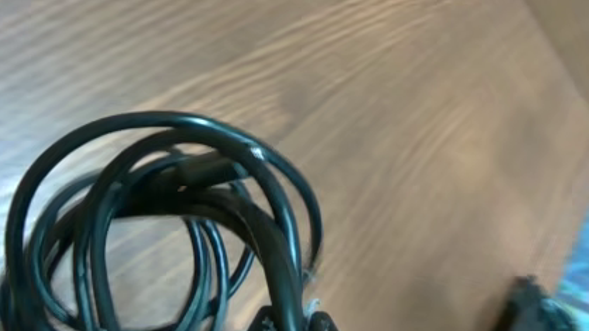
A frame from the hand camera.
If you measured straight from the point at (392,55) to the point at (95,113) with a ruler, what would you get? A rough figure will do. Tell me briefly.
~13 inches
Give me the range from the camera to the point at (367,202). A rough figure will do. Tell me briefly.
It's about 17 inches away.
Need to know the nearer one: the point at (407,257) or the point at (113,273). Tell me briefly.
Looks like the point at (113,273).
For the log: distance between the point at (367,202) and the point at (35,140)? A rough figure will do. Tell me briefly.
Close to 11 inches.
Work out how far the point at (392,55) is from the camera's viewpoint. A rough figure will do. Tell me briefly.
Roughly 20 inches from the viewpoint.
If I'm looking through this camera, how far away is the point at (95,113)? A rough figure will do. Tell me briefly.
It's roughly 13 inches from the lens.
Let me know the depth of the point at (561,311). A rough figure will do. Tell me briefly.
The camera is 19 inches from the point at (561,311).
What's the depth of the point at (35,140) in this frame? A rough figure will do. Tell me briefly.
The camera is 12 inches from the point at (35,140).
